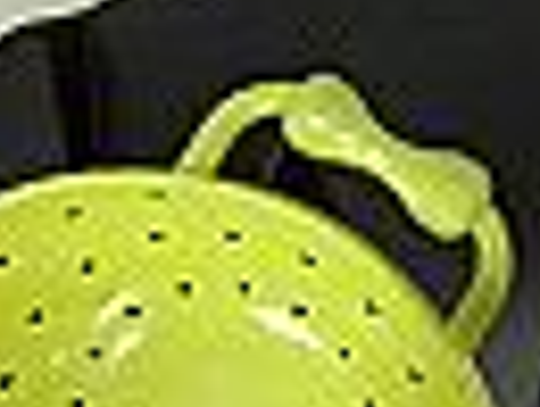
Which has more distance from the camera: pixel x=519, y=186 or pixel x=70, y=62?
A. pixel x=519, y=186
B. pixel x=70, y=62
B.
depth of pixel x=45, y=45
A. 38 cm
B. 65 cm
B.
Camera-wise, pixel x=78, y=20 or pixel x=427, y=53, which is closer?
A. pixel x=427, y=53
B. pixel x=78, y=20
A.
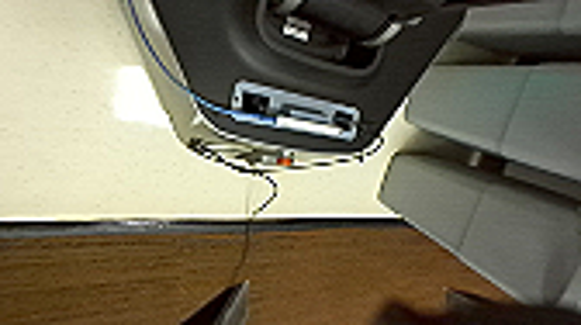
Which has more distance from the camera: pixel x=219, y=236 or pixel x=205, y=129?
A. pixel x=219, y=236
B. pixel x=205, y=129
A.
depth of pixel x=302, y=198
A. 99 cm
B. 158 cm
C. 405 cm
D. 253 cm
A.
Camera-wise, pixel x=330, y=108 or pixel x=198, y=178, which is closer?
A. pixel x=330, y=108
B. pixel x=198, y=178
A.
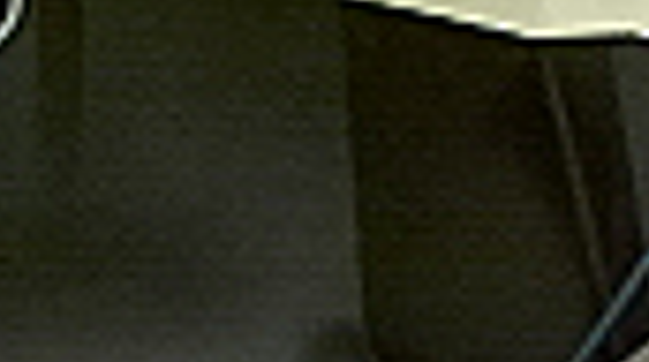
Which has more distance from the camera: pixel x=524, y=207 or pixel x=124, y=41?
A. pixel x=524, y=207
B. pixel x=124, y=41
A.
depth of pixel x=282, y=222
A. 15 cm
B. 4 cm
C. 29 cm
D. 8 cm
C.
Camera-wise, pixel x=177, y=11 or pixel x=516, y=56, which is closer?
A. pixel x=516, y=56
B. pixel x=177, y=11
B.
